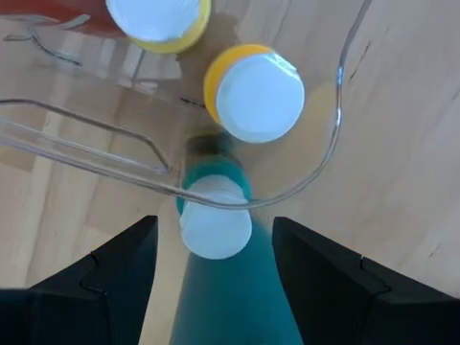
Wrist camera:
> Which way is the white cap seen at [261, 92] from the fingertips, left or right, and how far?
0.012 meters right
